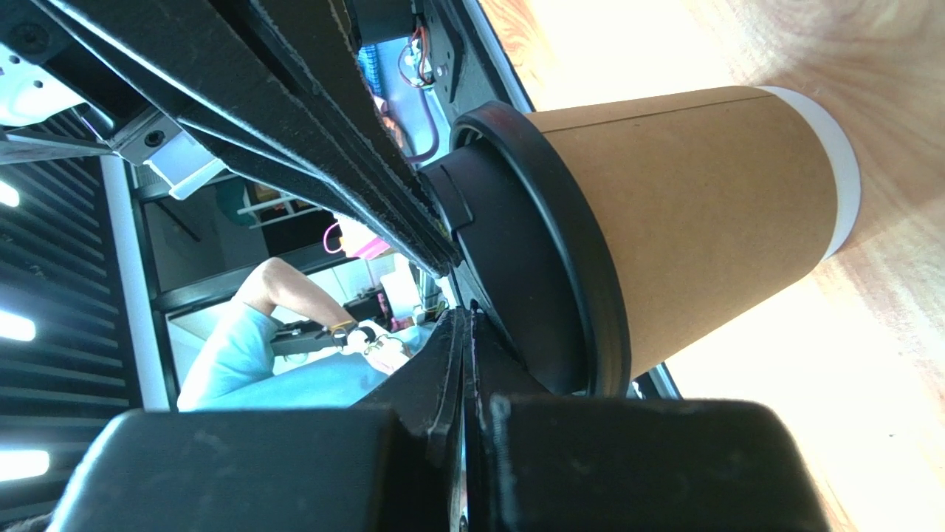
<question>The lid near (543, 266), left of the hand or right of it?</question>
<answer>right</answer>
